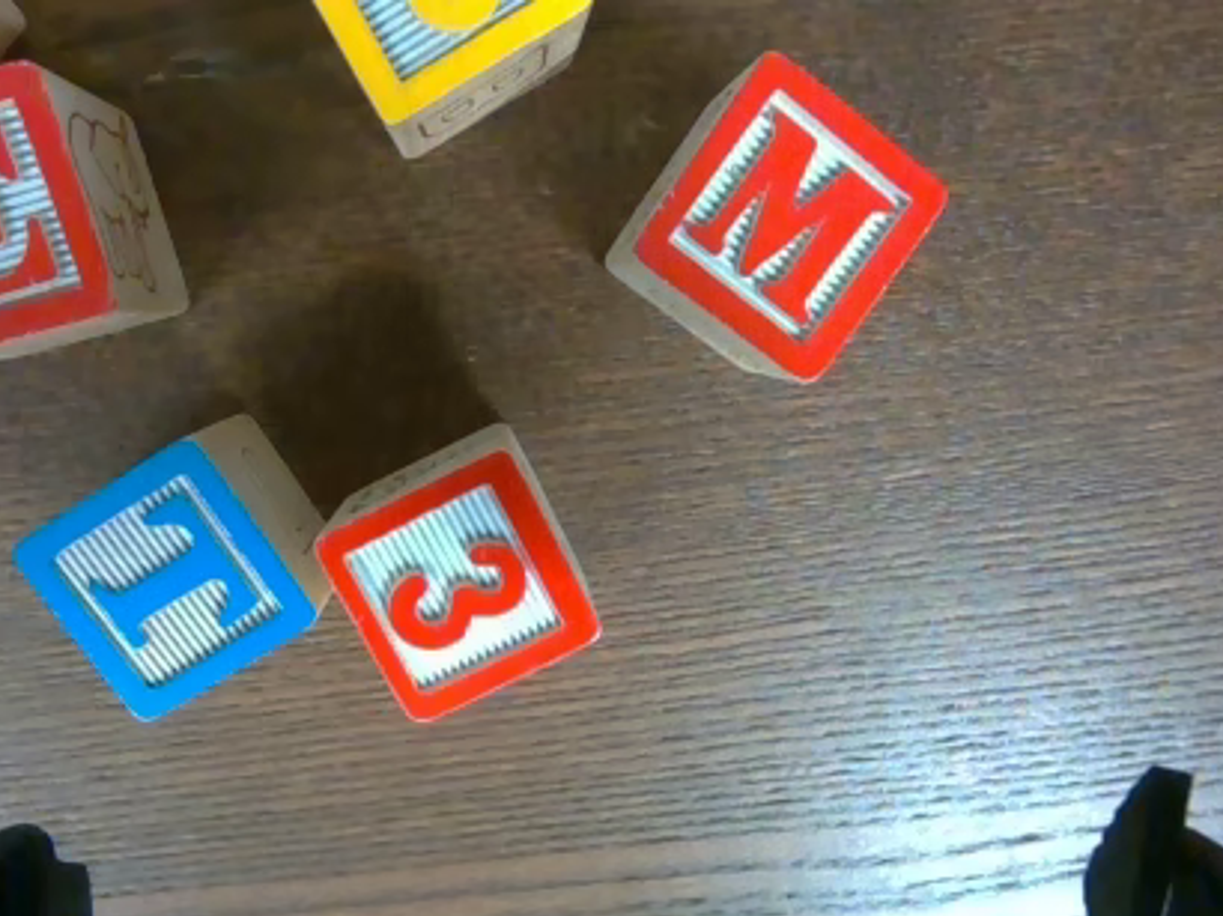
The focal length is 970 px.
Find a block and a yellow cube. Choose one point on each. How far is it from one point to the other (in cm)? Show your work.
Block: pixel (791, 210), depth ≈ 12.2 cm
Yellow cube: pixel (445, 58), depth ≈ 11.7 cm
Gap in the image plane ≈ 4.6 cm
Depth gap = 12.2 − 11.7 = 0.5 cm
Total distance = √(gap in the image plane² + depth gap²) = √(4.6² + 0.5²) = 4.6 cm
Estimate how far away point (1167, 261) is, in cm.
15.7
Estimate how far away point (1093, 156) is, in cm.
15.3
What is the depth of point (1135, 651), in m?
0.17
